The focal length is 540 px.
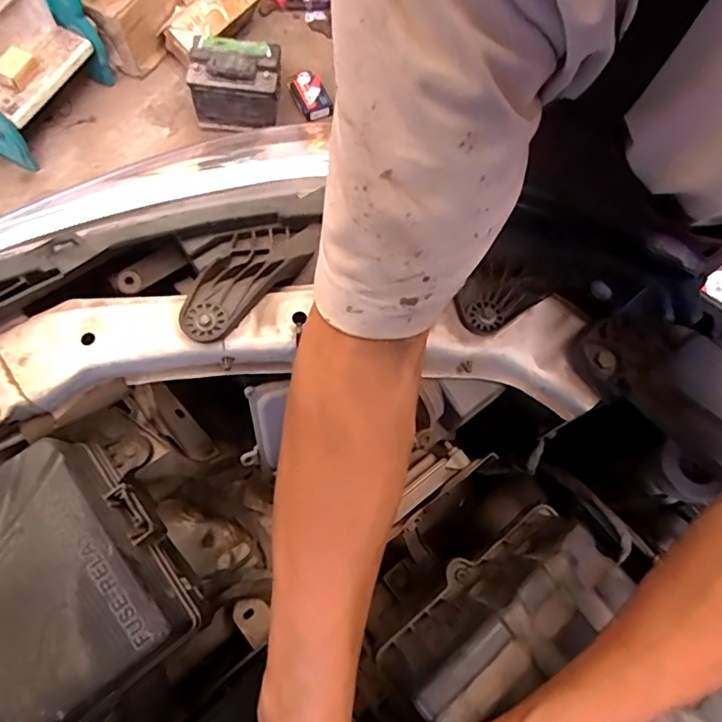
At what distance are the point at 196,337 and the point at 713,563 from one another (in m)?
0.32

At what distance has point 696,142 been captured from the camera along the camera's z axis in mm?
218

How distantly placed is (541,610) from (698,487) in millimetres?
169

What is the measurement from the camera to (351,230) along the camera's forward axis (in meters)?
0.23

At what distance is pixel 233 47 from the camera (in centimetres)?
154.0

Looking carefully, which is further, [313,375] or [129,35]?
[129,35]

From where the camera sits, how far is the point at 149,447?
17.10 inches

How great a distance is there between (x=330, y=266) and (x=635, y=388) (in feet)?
0.86

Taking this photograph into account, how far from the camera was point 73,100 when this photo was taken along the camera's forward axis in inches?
64.57

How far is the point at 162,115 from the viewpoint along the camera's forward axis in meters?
1.73

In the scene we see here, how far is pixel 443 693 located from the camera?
34.5cm

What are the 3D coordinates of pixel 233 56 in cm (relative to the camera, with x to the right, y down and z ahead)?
(-35.7, -85.5, 150.8)

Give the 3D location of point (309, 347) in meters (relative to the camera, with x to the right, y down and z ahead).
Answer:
(-0.027, -0.007, 0.279)

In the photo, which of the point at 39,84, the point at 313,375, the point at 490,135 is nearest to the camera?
the point at 490,135

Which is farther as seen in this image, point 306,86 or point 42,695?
point 306,86

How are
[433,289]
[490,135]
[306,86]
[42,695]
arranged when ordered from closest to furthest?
[490,135], [433,289], [42,695], [306,86]

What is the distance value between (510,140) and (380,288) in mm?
81

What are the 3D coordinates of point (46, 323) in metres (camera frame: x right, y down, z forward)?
(-0.216, -0.026, 0.369)

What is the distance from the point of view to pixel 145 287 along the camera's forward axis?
0.41 meters

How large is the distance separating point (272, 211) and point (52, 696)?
33.4 cm

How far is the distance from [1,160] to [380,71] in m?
1.86

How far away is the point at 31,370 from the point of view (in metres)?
0.36

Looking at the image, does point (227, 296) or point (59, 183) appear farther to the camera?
point (59, 183)
